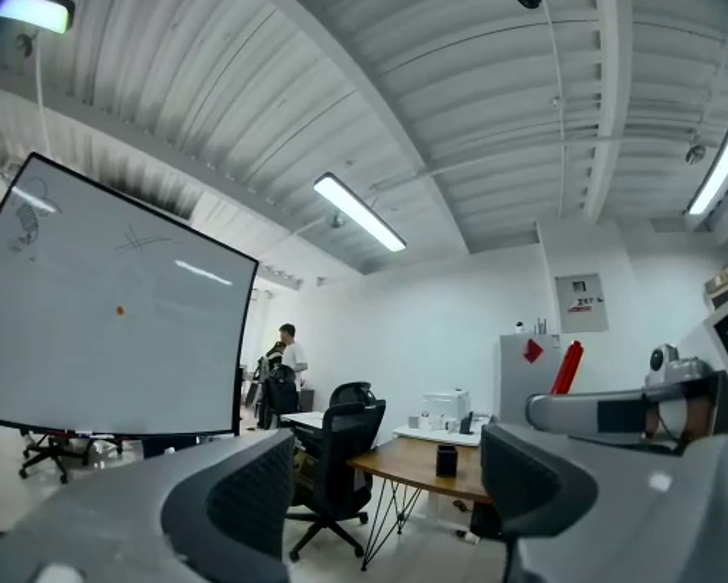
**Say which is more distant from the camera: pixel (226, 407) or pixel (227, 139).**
Comparing how far pixel (226, 407) and pixel (227, 139) are from the camera, the farther is pixel (227, 139).

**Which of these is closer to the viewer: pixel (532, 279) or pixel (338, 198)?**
Between pixel (532, 279) and pixel (338, 198), the one more in the foreground is pixel (338, 198).

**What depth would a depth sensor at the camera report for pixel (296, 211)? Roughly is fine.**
The distance between the lens and pixel (296, 211) is 2.5 meters.

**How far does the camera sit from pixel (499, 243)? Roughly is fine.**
The estimated depth of pixel (499, 243) from the camera is 2.4 meters.

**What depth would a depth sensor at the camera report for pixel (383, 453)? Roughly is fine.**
From the viewpoint of this photo, pixel (383, 453) is 1.0 meters away.

